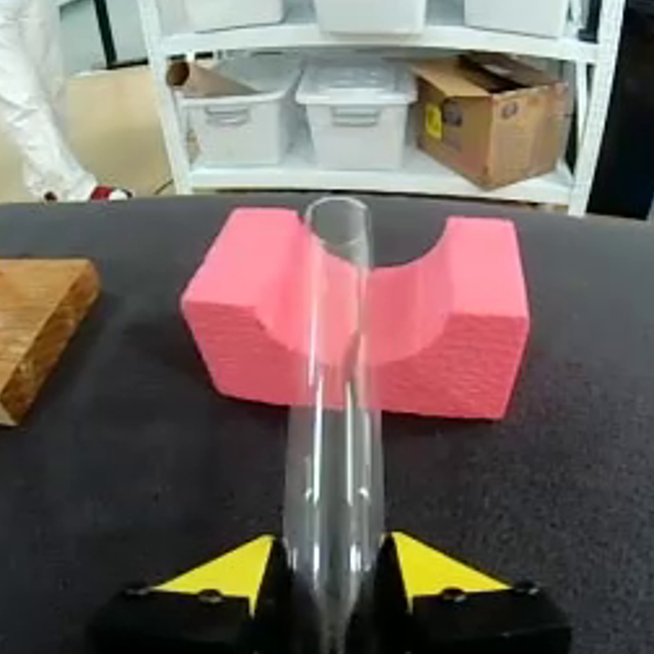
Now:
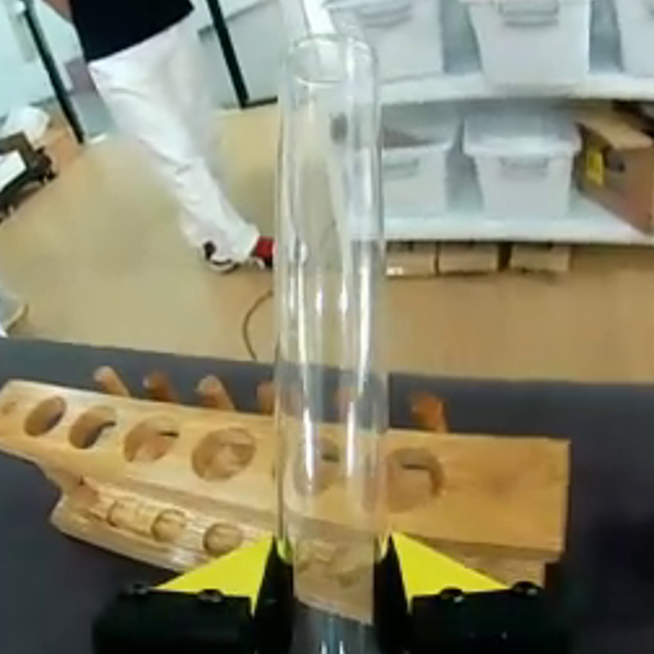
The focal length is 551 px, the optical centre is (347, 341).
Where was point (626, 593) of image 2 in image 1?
[145, 387]
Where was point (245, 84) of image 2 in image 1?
[114, 46]
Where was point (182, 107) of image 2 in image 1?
[31, 55]
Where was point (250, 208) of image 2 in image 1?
[92, 161]
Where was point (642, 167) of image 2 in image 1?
[478, 119]
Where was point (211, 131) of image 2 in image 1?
[60, 80]
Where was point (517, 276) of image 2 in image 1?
hidden
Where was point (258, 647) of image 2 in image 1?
on the gripper
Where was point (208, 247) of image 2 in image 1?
[49, 197]
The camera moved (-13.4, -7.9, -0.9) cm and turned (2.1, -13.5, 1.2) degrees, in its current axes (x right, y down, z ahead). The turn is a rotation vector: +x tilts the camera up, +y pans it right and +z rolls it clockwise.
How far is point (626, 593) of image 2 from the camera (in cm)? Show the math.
In image 1: (145, 387)
Lens distortion: too large to triangulate
Estimated depth ≈ 18.2 cm
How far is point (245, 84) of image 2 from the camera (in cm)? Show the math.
In image 1: (114, 46)
Lens distortion: too large to triangulate
Estimated depth ≈ 331.2 cm
